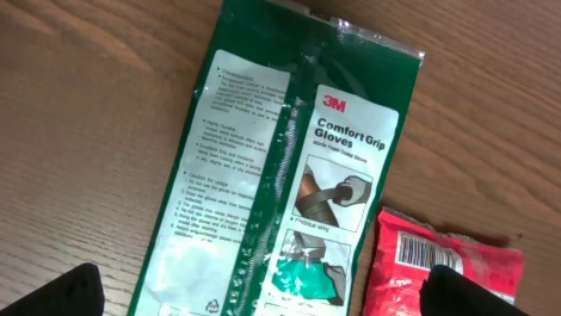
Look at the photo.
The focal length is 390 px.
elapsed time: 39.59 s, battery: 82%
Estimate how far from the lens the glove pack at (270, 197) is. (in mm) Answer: 239
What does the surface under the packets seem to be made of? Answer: Brown wood, or a wood-look finish
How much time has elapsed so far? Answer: 39.59 s
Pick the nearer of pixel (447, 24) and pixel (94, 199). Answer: pixel (94, 199)
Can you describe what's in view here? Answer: A green plastic pack labelled 3M Comfort Grip Gloves lies on a brown wood-grain surface, with printed text and small pictures on its white panels. To its right is a shiny red packet with a barcode. Dark gripper tips show at the lower left and lower right edges.
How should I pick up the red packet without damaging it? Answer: Grip it gently by its edges
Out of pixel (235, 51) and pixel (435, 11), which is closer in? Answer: pixel (235, 51)
